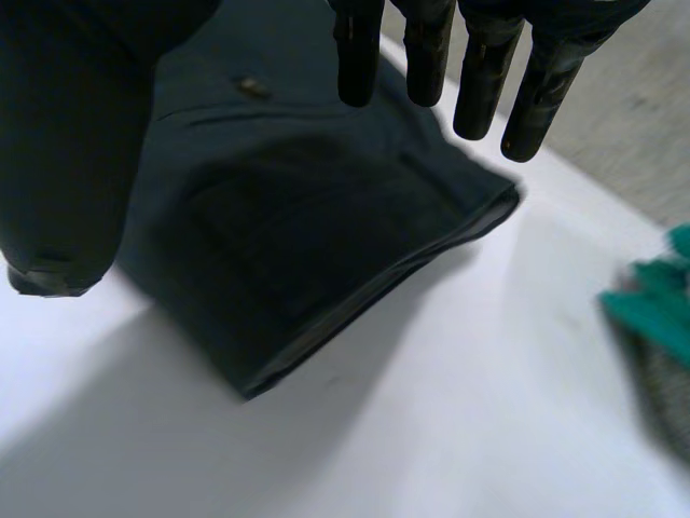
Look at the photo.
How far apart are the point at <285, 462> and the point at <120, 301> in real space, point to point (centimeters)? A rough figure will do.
9 cm
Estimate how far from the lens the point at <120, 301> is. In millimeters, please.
163 mm
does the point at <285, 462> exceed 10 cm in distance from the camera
yes
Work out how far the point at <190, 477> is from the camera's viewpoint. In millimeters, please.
133 mm
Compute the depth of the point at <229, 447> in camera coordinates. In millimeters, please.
144 mm
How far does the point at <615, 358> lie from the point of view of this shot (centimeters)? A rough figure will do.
28 cm
